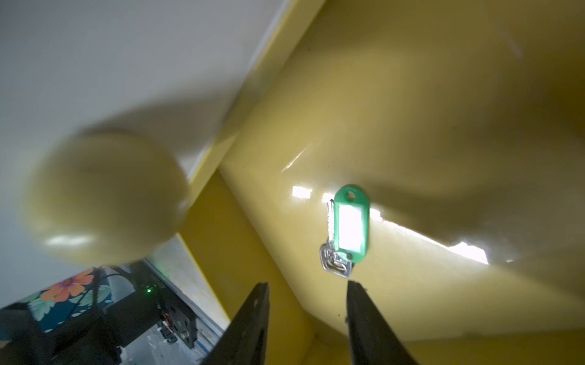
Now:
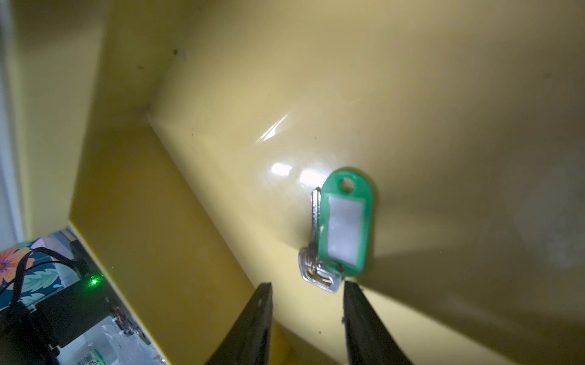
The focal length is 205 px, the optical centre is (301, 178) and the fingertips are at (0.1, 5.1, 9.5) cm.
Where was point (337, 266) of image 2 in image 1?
[348, 255]
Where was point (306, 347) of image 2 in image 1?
[329, 330]
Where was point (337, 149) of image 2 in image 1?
[342, 172]
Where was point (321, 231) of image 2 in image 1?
[334, 231]
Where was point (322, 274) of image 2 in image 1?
[338, 263]
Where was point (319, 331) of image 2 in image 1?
[338, 315]
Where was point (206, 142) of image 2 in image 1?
[252, 171]
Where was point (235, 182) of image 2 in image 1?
[272, 199]
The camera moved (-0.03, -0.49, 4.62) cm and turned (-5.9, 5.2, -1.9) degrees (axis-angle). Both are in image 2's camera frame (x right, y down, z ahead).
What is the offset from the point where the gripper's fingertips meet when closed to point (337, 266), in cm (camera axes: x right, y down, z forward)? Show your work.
Same point in image 1: (348, 255)
Lens distortion: small
Corrected for the turn = (348, 255) rotated by (5.9, -5.2, 1.9) degrees = (325, 232)
Shift in y = 232 - 266 = -34 px
Pixels from centre = 232 - 178 = 54 px
Depth = (focal length * move down - pixels from centre * move ahead) / shift = (205 * (-0.49) - 54 * 4.62) / (-34) = (-100.45 - 249.48) / (-34) = -349.93 / (-34) = 10.3 cm
Right of the camera: about 1.8 cm
Down from the camera: about 4.1 cm
Offset = (right, down, depth) - fingertips = (1.8, 4.1, 10.3) - (0.1, 5.1, 9.5) = (1.7, -1.0, 0.8) cm
Between the fingers? maybe
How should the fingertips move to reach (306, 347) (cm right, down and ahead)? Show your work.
Same point in image 1: (329, 330)
Lens distortion: small
Corrected for the turn = (329, 330) rotated by (5.9, -5.2, 1.9) degrees = (305, 299)
Shift in y = 299 - 347 = -48 px
Pixels from centre = 299 - 178 = 121 px
Depth = (focal length * move down - pixels from centre * move ahead) / shift = (205 * (-0.49) - 121 * 4.62) / (-48) = (-100.45 - 559.02) / (-48) = -659.47 / (-48) = 13.7 cm
Right of the camera: about 0.4 cm
Down from the camera: about 10.6 cm
Offset = (right, down, depth) - fingertips = (0.4, 10.6, 13.7) - (0.1, 5.1, 9.5) = (0.3, 5.5, 4.2) cm
Between the fingers? no
